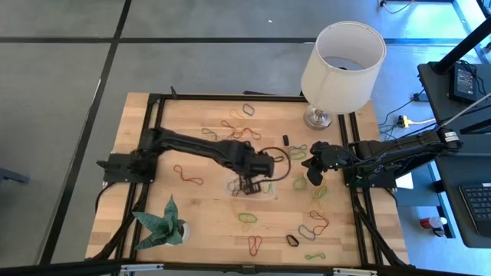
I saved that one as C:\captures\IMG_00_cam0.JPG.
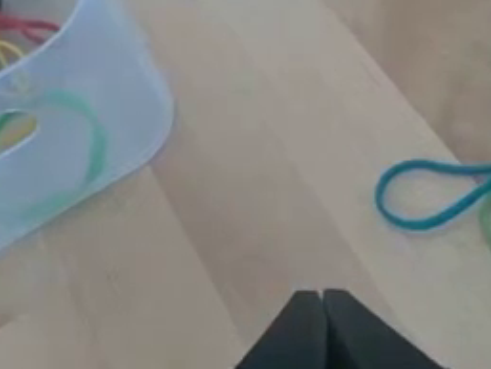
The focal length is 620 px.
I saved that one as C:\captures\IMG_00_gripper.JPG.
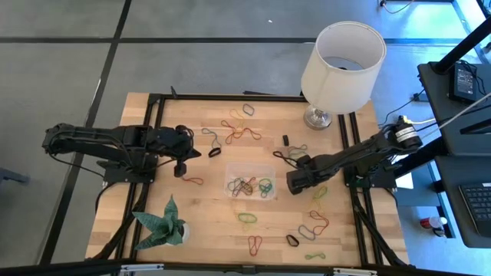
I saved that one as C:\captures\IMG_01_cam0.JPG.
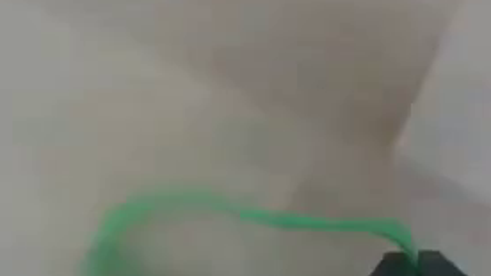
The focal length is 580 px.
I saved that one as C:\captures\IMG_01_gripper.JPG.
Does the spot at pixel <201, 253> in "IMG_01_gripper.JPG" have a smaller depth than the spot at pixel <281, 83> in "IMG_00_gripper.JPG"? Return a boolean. true
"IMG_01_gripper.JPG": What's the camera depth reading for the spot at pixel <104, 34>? 0.120m
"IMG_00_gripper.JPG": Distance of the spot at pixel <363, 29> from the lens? 0.240m
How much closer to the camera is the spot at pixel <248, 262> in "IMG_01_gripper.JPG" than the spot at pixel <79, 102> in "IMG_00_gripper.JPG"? 0.074m
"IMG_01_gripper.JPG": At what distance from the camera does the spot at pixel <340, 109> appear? 0.118m
